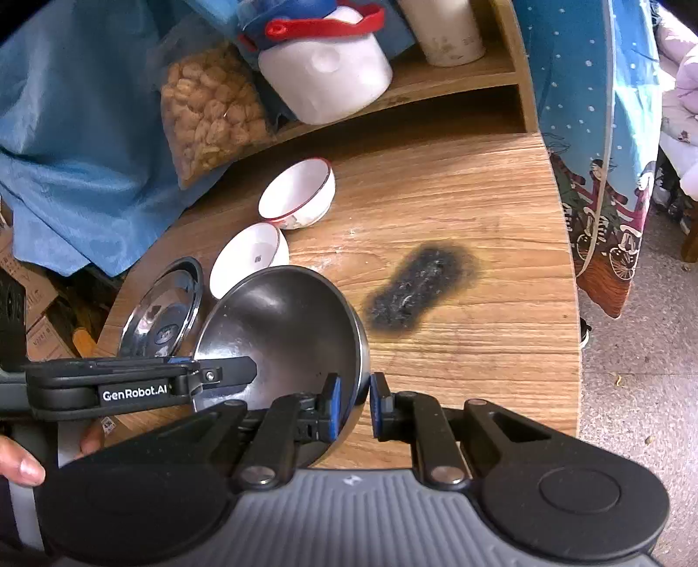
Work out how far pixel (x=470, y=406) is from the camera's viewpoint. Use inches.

3.4 in

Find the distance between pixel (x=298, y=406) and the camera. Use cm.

9.3 cm

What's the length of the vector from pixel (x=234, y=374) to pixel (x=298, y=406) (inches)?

3.3 in

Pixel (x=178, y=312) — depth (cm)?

35.1 cm

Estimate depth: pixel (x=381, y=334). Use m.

0.223 m

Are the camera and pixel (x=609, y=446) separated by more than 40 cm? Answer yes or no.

Yes

